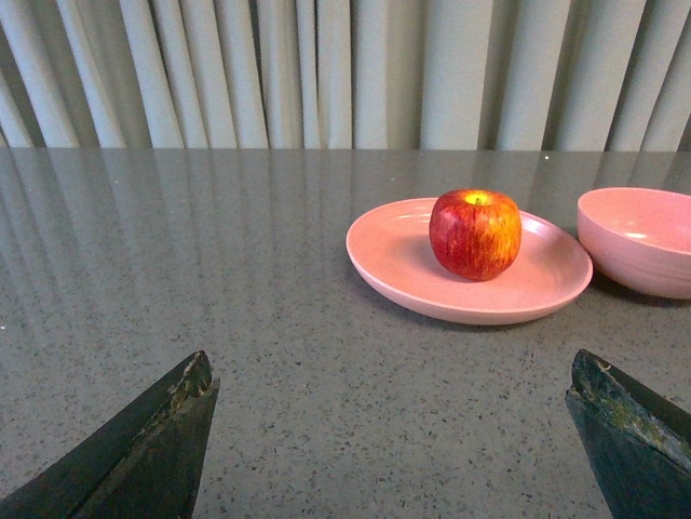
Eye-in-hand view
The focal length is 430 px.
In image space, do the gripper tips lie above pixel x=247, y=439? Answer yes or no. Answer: Yes
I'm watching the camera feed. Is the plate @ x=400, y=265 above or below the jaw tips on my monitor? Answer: Above
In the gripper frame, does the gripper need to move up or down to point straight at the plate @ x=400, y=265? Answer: Down
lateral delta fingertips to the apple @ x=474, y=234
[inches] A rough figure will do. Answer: Right by 3 in
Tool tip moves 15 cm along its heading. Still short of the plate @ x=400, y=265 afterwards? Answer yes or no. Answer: Yes
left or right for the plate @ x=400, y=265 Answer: Right
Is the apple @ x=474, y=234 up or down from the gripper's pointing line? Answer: Down
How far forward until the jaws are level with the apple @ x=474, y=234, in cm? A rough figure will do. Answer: 20 cm
